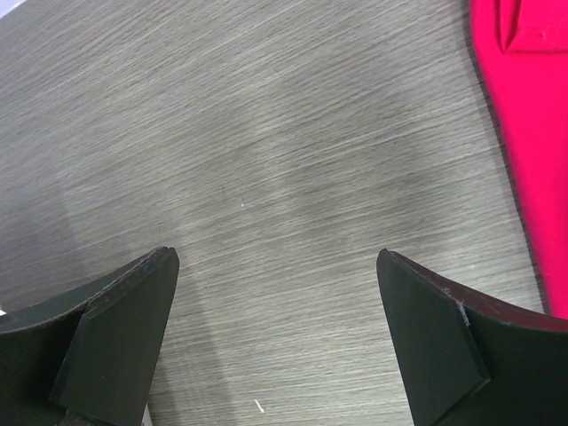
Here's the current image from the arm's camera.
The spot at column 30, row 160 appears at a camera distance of 12.1in.
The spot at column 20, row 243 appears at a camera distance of 12.6in.
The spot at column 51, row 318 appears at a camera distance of 2.9in.
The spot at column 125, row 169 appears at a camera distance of 10.9in.
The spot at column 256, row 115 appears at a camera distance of 9.4in.
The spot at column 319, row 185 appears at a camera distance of 9.0in.
